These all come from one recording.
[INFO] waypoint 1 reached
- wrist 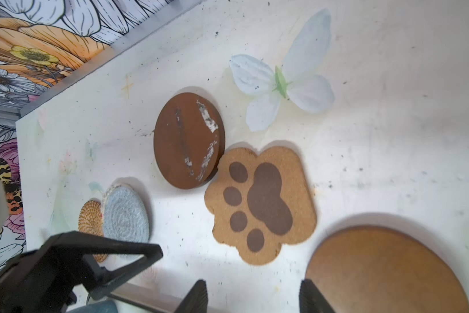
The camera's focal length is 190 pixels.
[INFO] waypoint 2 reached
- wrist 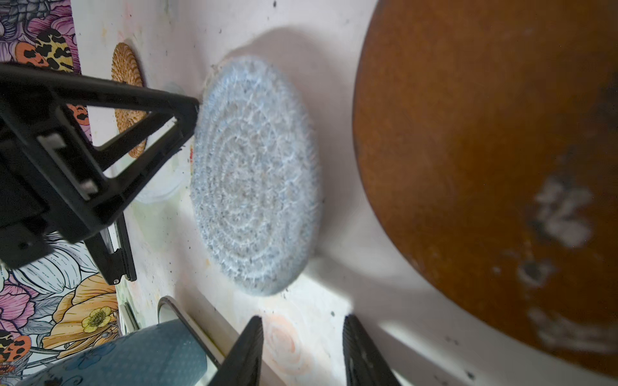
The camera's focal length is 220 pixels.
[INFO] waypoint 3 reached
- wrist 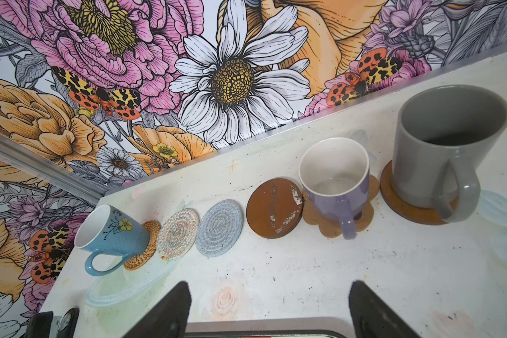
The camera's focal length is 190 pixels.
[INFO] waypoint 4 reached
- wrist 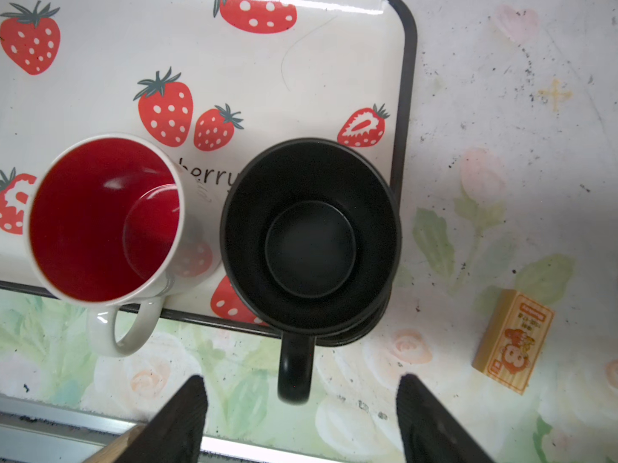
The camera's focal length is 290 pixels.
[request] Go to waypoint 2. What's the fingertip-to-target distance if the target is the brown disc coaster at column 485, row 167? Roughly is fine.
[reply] approx. 85 millimeters
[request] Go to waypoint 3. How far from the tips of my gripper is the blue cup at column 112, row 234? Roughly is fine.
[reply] approx. 398 millimeters
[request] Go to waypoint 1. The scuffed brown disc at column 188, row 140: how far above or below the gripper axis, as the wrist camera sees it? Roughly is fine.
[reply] up: 22 millimeters
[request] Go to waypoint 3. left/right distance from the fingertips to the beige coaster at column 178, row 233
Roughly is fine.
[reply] left: 191 millimeters
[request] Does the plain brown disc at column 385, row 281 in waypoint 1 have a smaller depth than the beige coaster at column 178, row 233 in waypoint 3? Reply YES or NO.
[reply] YES
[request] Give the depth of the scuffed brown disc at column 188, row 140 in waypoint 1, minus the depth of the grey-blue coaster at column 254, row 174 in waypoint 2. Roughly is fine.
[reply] 136 millimeters
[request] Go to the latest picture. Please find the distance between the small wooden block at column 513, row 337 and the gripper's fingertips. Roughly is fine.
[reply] approx. 182 millimeters
